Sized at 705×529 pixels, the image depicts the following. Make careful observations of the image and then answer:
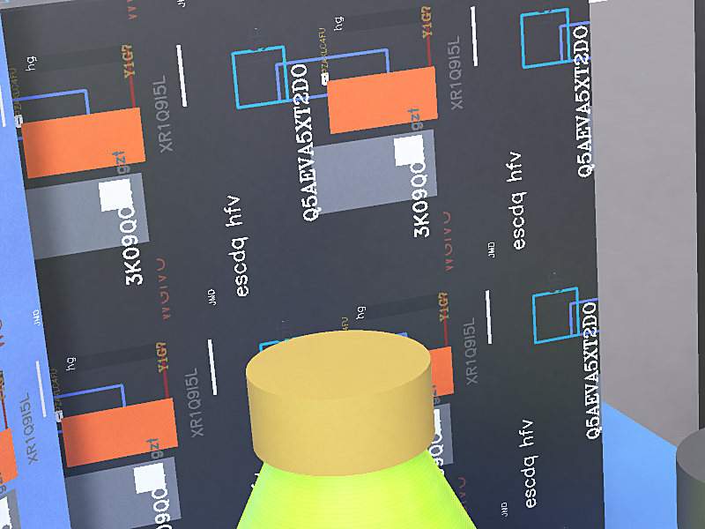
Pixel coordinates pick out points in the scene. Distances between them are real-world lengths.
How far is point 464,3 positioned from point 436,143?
0.038m

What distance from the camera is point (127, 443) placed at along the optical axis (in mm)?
465

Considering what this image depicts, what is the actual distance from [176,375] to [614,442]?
19.5 cm

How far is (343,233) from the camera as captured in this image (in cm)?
46.7

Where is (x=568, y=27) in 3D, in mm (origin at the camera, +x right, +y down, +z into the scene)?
(59, -64, 470)

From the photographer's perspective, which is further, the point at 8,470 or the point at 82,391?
the point at 82,391

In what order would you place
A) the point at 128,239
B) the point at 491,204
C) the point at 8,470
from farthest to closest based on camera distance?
the point at 491,204 → the point at 128,239 → the point at 8,470

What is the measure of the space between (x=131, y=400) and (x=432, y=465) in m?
0.192

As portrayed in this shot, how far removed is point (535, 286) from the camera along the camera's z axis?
1.604 ft

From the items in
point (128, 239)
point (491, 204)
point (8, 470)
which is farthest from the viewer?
point (491, 204)

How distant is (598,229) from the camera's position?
3182 mm

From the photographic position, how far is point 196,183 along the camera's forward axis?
450 millimetres

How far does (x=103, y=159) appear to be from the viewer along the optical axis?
0.441m

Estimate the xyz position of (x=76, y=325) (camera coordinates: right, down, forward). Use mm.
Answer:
(-72, 16, 451)

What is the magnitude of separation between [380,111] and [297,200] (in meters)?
0.032

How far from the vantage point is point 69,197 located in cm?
44.1

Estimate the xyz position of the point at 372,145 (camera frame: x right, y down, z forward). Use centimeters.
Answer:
(0.5, -3.2, 46.2)

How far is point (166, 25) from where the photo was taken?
1.431 ft

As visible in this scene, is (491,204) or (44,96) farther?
(491,204)

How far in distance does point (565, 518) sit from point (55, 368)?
0.161 m

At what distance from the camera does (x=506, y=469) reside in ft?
1.650

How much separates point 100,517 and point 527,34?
0.571 feet
